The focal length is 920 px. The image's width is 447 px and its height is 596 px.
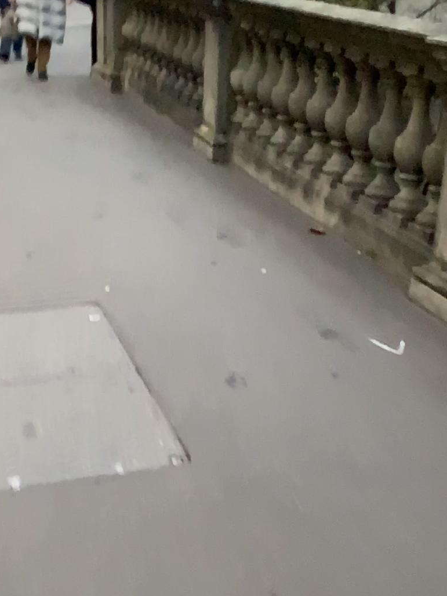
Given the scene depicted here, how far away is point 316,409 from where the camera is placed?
117 inches

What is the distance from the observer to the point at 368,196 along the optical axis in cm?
468

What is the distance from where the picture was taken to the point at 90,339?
348 centimetres

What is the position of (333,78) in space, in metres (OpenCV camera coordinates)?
(0.58, -1.15, 4.97)

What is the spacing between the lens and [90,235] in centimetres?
464

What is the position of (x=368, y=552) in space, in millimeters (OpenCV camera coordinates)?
(363, 634, 2247)

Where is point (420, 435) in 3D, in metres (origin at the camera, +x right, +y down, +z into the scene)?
(0.61, 0.42, 2.82)

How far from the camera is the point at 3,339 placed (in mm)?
3464

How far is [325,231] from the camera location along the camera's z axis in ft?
15.8

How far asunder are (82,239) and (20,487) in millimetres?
2242

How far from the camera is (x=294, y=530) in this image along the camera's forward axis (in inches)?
91.7

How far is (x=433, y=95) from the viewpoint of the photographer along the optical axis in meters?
4.02

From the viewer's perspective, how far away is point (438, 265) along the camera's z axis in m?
3.89
